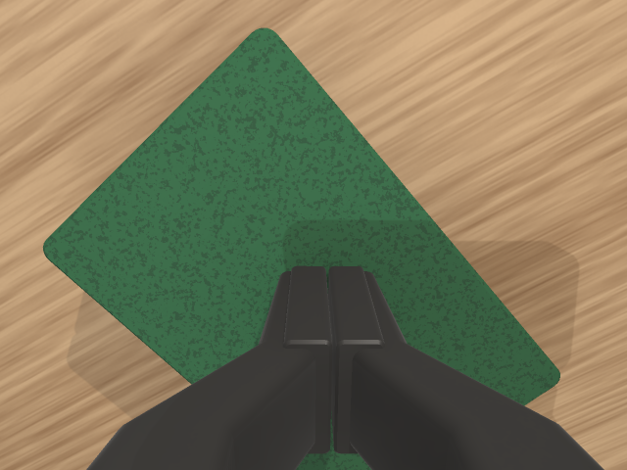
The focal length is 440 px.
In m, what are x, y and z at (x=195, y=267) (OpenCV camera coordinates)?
(-0.027, 0.008, 0.103)

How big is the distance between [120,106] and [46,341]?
0.081 m

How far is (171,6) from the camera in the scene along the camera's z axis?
11.6 cm

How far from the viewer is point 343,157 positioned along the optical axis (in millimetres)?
95

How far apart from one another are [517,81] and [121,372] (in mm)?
152

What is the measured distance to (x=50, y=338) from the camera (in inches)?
5.72

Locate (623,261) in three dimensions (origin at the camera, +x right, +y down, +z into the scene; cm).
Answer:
(9.6, 0.8, 13.8)

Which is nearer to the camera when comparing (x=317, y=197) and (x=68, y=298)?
(x=317, y=197)

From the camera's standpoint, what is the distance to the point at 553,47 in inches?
4.69

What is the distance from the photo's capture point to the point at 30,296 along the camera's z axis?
14.1 cm

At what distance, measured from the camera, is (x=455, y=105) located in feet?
0.406

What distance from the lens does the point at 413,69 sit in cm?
12.1

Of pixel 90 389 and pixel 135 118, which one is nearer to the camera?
pixel 135 118

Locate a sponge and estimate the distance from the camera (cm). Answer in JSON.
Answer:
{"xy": [266, 214], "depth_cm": 9.9}

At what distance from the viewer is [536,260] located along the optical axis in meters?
0.138

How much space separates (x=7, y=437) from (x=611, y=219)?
214mm

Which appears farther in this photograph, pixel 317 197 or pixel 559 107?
pixel 559 107

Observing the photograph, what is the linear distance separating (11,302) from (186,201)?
8.6 cm
